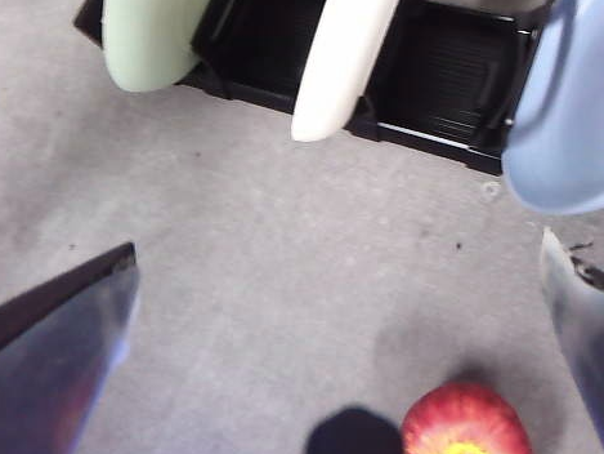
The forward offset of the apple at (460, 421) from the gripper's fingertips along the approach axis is 0.110 m.
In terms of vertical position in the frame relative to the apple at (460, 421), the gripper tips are further up.
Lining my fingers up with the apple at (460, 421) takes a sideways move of 0.058 m right.
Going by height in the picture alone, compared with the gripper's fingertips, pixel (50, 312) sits lower.
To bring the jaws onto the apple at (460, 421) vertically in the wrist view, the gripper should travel 0.164 m down.
